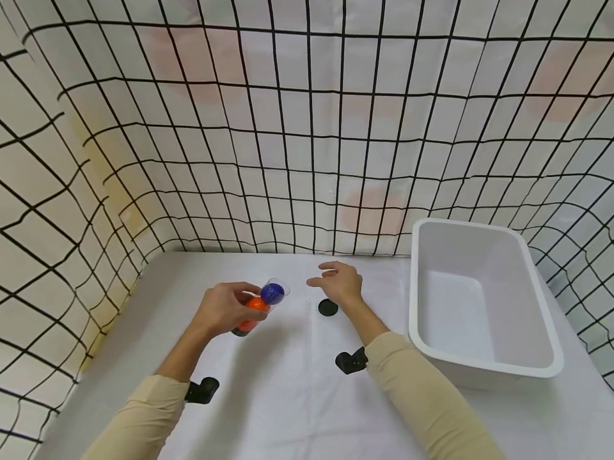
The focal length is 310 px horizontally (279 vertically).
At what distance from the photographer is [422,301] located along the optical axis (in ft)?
2.146

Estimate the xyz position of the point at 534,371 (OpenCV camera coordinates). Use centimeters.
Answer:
(32.2, 22.3, 40.8)

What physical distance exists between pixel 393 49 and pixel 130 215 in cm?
62.7

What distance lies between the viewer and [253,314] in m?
0.532

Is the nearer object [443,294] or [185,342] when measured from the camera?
[185,342]

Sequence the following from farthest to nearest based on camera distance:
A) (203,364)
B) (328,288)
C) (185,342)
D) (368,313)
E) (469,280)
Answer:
1. (469,280)
2. (203,364)
3. (328,288)
4. (368,313)
5. (185,342)

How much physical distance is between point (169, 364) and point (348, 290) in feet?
0.889

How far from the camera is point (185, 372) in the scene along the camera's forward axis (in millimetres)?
407

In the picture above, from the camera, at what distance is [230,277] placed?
0.788 m

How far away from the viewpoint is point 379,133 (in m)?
0.537

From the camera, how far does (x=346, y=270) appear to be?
0.575 metres

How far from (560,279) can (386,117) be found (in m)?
0.632

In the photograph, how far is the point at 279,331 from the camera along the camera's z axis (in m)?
0.672

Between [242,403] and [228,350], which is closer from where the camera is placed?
[242,403]

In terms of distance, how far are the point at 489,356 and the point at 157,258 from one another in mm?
823

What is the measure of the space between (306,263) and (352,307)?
0.328m

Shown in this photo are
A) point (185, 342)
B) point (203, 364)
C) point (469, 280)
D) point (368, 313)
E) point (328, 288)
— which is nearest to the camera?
point (185, 342)

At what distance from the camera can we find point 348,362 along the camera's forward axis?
0.457m

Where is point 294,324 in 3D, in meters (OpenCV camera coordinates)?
(-0.026, 0.231, 0.683)

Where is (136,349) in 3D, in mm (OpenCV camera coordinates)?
(-344, 269, 661)

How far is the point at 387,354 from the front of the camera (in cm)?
40.9

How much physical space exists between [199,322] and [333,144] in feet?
1.300
